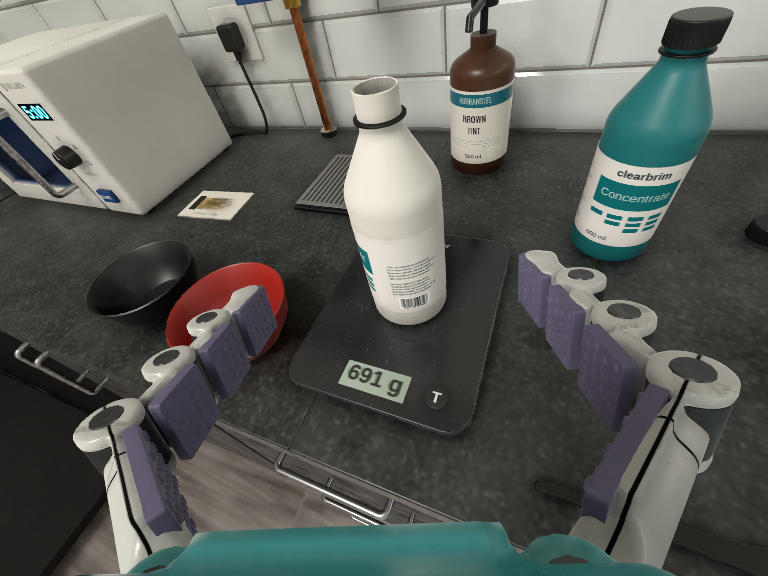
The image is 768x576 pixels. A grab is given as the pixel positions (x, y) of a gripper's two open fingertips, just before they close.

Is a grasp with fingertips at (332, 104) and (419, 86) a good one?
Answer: No

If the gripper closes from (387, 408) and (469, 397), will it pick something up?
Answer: No

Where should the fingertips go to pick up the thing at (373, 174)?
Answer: [[330, 154], [438, 132]]

